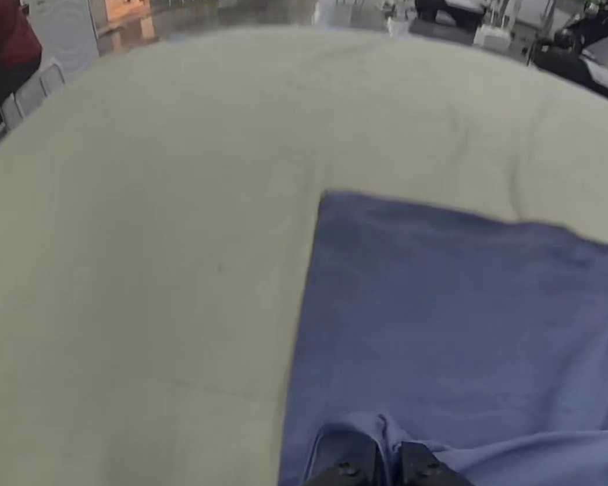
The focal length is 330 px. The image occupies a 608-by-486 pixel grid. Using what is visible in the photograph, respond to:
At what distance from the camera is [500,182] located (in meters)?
0.261

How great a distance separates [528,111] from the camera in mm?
392

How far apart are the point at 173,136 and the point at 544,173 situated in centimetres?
38.6

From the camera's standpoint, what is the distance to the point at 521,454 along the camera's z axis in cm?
10.3

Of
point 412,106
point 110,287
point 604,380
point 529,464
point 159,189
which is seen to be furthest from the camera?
point 412,106

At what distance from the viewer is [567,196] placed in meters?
0.253

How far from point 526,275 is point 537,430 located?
0.361 ft

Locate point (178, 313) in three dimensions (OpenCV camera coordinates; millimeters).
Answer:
(-74, 38, 185)

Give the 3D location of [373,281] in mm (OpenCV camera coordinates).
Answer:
(40, 22, 190)

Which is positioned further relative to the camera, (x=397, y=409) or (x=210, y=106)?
(x=210, y=106)

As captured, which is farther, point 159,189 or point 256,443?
point 159,189

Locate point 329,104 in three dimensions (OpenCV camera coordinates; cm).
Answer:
(2.2, -15.9, 36.2)

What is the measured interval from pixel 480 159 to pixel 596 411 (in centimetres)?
24.7

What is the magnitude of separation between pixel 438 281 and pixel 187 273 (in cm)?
15.7

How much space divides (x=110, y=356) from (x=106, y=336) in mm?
14

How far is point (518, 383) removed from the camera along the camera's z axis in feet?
0.449

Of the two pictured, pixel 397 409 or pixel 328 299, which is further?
pixel 328 299

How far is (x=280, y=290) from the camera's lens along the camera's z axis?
19.1cm

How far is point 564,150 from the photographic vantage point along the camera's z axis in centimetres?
31.9

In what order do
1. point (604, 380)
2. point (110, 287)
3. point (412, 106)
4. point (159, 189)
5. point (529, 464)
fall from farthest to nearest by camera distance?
point (412, 106)
point (159, 189)
point (110, 287)
point (604, 380)
point (529, 464)

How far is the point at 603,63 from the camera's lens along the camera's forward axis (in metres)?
2.107

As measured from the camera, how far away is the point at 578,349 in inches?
5.72

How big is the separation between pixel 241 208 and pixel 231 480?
176 millimetres
